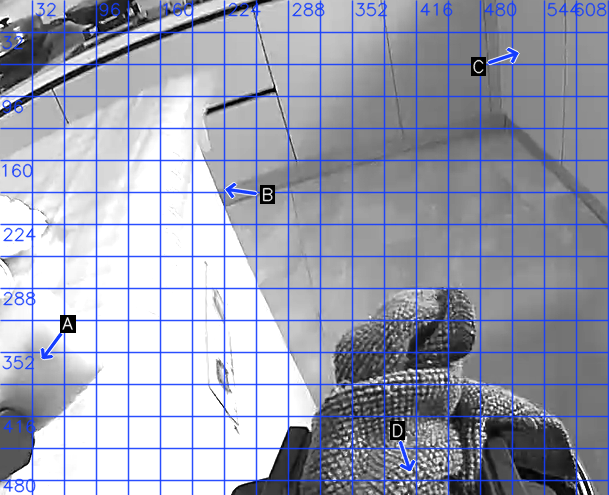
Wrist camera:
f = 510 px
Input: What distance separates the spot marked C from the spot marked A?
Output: 1.844 m
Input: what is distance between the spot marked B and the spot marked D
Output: 1.971 m
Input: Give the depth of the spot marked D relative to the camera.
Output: 0.089 m
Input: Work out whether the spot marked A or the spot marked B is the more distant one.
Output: the spot marked B
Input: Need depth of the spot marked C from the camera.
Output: 1.615 m
